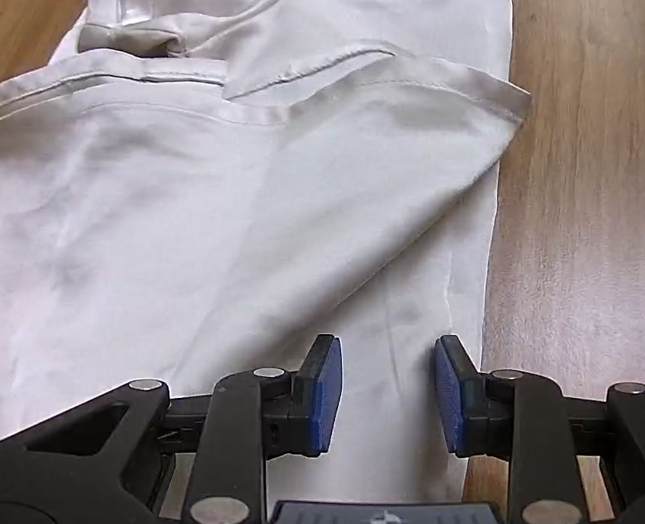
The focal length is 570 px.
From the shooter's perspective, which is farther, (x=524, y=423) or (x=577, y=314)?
(x=577, y=314)

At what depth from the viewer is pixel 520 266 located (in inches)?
6.89

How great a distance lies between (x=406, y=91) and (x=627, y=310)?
0.351 ft

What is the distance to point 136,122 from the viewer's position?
210 millimetres

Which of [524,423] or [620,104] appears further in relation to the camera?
[620,104]

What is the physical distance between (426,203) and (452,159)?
0.79 inches

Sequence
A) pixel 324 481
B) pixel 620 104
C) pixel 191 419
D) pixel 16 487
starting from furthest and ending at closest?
pixel 620 104 → pixel 324 481 → pixel 191 419 → pixel 16 487

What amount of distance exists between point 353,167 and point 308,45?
0.07 meters

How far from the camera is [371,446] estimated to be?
0.474 feet

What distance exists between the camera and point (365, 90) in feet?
0.65

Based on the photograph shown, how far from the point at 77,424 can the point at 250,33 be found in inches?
7.78

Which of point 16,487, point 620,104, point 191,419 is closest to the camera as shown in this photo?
point 16,487

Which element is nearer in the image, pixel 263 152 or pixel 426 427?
pixel 426 427

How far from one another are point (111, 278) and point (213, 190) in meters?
0.05

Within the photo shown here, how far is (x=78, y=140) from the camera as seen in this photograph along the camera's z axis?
0.21 m

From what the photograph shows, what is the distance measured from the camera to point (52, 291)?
198 millimetres

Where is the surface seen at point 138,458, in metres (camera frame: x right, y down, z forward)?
(-0.025, 0.026, 0.070)

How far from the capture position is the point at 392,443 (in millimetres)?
144

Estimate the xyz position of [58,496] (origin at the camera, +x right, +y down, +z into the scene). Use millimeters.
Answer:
(-31, 27, 56)

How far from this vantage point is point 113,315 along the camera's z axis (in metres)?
0.19

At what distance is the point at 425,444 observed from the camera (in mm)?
143

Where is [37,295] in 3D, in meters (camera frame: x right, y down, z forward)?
(-0.111, 0.014, 0.200)

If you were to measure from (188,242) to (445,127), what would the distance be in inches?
3.80
